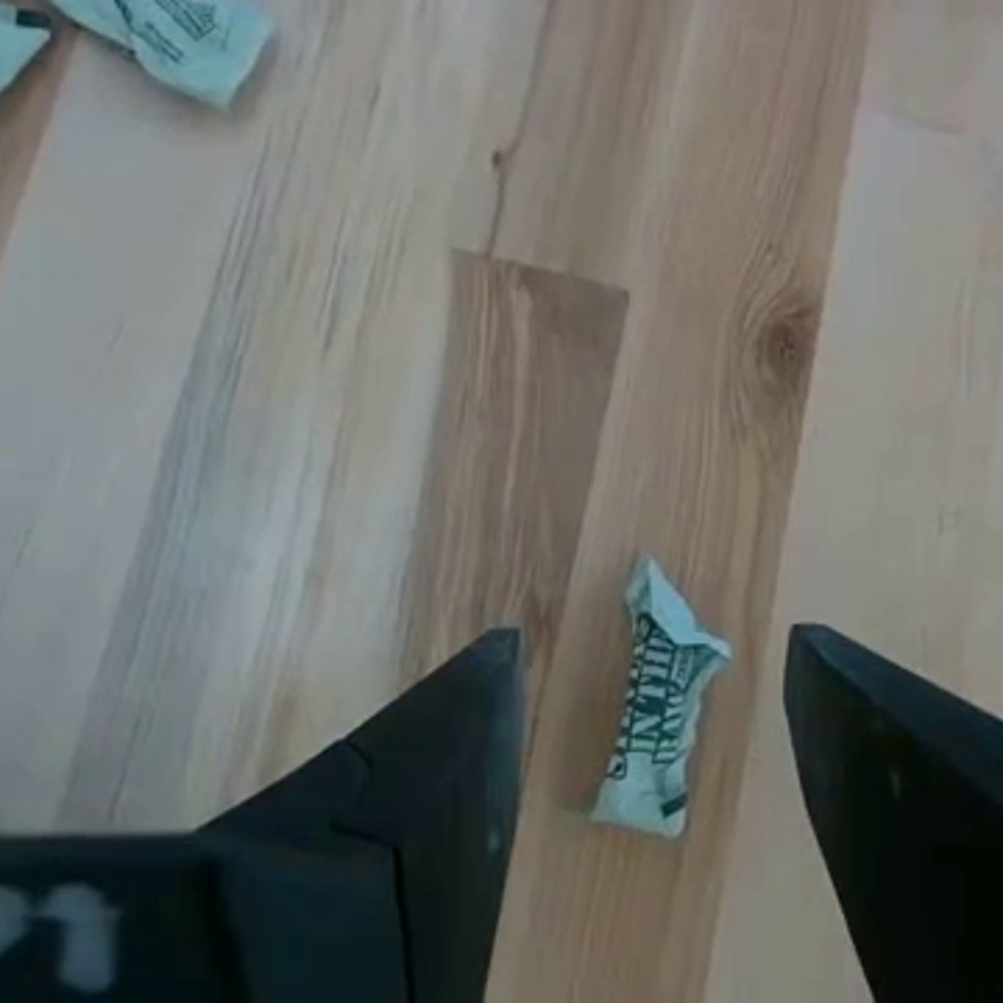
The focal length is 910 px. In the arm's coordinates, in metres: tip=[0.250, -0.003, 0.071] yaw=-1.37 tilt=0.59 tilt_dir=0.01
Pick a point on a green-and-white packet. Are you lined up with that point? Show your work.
Green-and-white packet: at (678, 653)
Spot straight below the gripper: (585, 690)
Gap right in the image ≈ 0.016 m
Gap up in the image ≈ 0.007 m
Image right, in the arm's axes = (cos(yaw), sin(yaw)) = (cos(-1.37), sin(-1.37)) = (0.199, -0.980)
Image up, in the arm's axes = (-sin(yaw), cos(yaw)) = (0.980, 0.199)
Move = gap right × image right + gap up × image up = 0.016 × (0.199, -0.980) + 0.007 × (0.980, 0.199) = (0.010, -0.014) m
New position = tip + move = (0.250, -0.003) + (0.010, -0.014) = (0.260, -0.017) m
Length of the move = √(0.010² + (-0.014)²) = 0.017 m
Lined up (within 0.02 m)? 0.017 < 0.02, so yes
